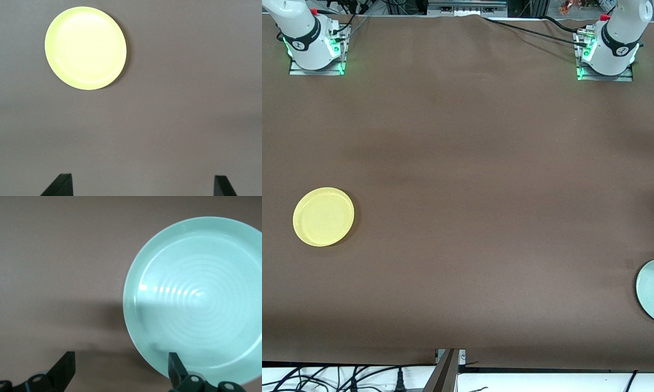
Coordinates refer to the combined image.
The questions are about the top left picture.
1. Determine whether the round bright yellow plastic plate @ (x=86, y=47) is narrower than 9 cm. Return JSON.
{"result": false}
